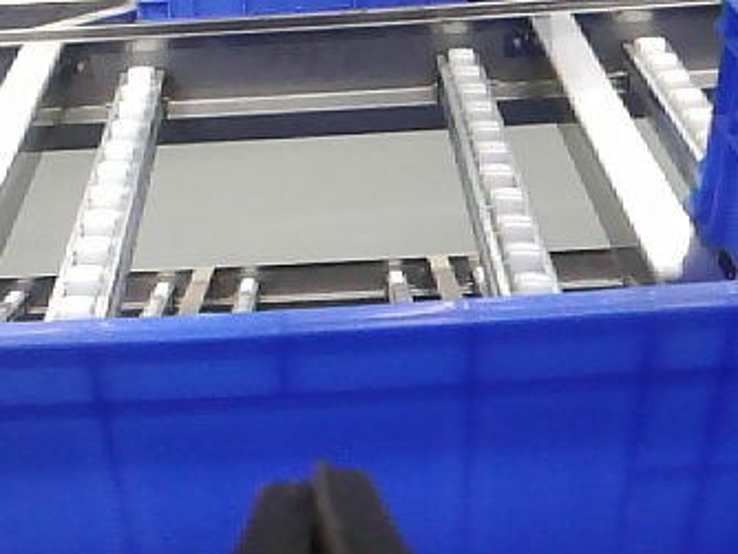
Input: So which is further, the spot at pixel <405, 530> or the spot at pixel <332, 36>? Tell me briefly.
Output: I'd go with the spot at pixel <332, 36>.
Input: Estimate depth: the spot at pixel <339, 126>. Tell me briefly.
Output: 107.8 cm or so.
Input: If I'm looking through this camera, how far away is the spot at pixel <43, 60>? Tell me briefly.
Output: I'd say 100.4 cm.
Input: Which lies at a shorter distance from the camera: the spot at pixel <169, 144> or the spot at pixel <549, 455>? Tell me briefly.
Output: The closer one is the spot at pixel <549, 455>.
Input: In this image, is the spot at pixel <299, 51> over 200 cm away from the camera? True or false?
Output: False
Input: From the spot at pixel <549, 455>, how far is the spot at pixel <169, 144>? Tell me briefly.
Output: About 72.5 cm.
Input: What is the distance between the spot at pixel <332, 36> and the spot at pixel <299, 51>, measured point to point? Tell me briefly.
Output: About 3.6 cm, straight-line.
